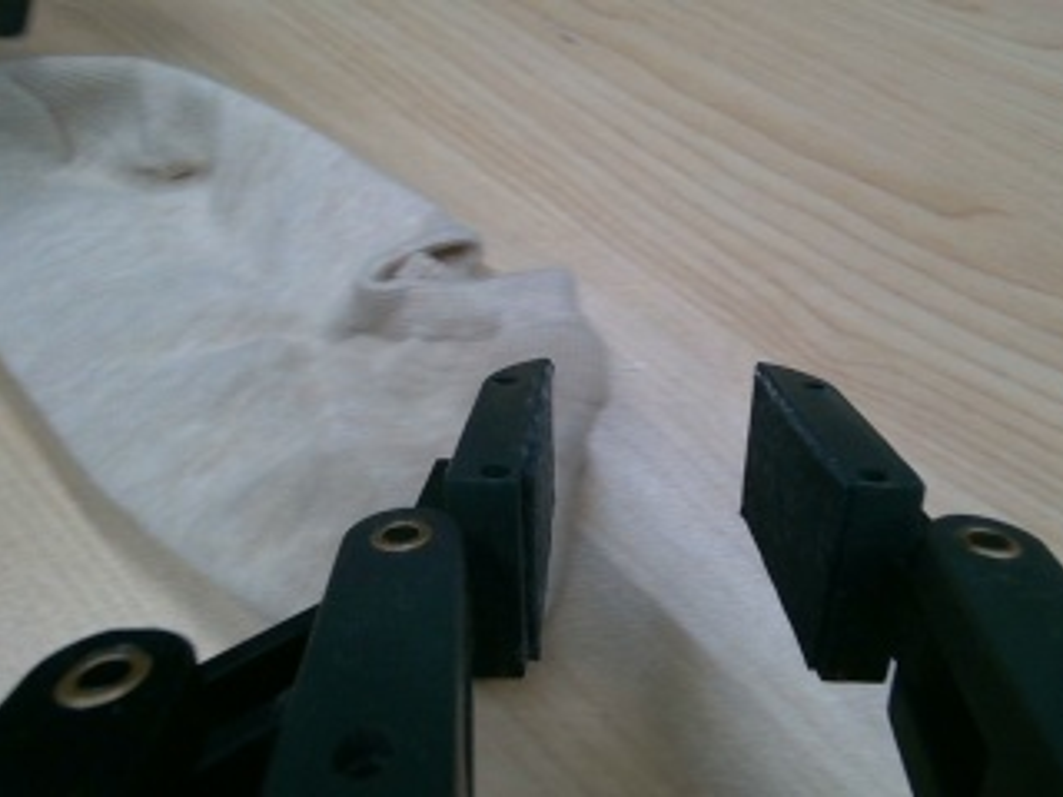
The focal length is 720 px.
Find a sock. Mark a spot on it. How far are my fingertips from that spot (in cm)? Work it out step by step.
Where the fingertips would meet: at (650, 440), depth ≈ 11.2 cm
Sock: at (250, 320), depth ≈ 14.2 cm
Ahead = object depth - fingertip depth = 14.2 - 11.2 = 3.0 cm
Right of the fingertips ≈ -7.6 cm
Down from the fingertips ≈ -2.2 cm
Total distance = √(ahead² + right² + down²) = √(3.0² + (-7.6)² + (-2.2)²) = 8.5 cm
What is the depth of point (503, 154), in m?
0.195
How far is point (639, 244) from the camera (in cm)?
17.8
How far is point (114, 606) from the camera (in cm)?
12.3
